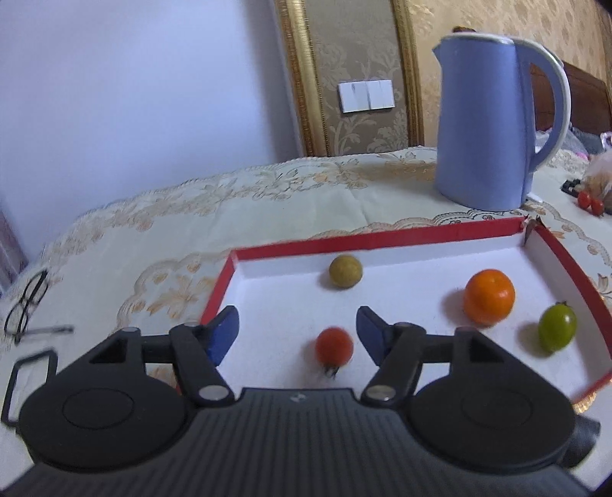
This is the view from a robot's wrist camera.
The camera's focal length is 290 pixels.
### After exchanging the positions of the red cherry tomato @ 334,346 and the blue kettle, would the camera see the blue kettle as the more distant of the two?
no

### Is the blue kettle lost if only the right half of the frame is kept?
no

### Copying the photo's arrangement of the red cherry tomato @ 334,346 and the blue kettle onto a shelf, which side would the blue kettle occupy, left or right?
right

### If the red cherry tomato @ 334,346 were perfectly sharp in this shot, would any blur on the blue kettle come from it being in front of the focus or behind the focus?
behind the focus

